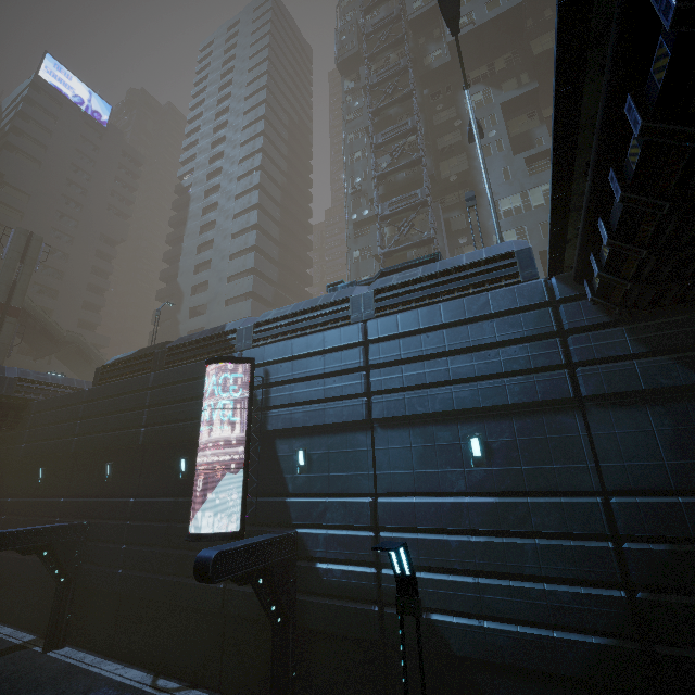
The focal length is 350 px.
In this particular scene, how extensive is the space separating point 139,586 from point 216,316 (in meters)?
29.0

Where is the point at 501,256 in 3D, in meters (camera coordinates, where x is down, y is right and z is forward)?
(-3.01, 5.10, 11.53)

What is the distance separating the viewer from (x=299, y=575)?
438 inches

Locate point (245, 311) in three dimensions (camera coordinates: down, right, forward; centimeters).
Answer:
(-388, -1082, 3703)

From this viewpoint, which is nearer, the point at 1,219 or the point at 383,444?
the point at 383,444

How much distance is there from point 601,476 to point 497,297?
215 inches

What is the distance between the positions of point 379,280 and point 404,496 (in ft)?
26.3

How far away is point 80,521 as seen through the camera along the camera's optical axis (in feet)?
54.1

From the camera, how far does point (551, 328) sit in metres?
9.79

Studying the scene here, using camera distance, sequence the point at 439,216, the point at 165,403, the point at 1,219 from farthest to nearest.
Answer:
the point at 1,219, the point at 439,216, the point at 165,403

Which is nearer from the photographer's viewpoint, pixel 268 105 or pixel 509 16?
pixel 509 16

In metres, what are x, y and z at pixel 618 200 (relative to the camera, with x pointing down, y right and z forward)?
(-2.38, 4.39, 5.63)

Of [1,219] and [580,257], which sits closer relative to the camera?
[580,257]

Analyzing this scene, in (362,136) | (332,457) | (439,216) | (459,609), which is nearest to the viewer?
(459,609)

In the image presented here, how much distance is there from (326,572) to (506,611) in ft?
16.7

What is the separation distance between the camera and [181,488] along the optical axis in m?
14.9

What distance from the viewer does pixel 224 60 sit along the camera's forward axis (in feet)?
188

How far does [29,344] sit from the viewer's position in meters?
37.8

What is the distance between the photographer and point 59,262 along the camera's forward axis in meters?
49.4

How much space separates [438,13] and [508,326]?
39348 millimetres

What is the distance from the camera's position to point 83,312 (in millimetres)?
50938

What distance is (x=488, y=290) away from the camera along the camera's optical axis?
11633mm

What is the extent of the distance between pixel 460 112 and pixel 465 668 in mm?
37840
